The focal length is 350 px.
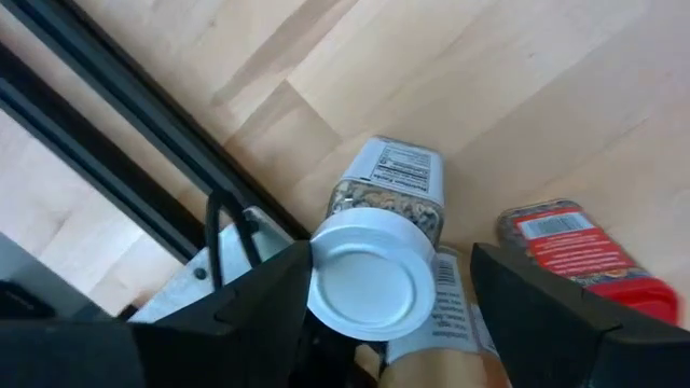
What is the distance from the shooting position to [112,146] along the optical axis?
0.713 feet

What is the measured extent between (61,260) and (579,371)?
0.339 meters

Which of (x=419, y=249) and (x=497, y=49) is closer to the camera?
(x=419, y=249)

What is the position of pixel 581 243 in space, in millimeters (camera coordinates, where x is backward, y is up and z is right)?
(-159, -21, 107)

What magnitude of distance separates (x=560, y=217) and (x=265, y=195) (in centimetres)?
16.8

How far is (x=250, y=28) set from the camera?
0.185 meters

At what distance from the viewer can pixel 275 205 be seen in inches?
8.73

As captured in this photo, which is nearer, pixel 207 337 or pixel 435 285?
pixel 207 337

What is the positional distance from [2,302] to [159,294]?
182.0cm

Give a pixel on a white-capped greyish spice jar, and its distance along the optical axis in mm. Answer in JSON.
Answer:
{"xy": [377, 253], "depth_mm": 103}

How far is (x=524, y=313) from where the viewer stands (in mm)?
76

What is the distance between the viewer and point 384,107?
0.633ft

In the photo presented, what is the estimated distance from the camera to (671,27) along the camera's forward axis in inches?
6.34

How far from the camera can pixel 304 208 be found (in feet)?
0.739

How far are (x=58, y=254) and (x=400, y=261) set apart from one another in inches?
11.53

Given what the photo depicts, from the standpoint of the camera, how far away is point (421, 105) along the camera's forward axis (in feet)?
0.623

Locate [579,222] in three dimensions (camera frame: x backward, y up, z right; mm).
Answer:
(-174, -12, 116)
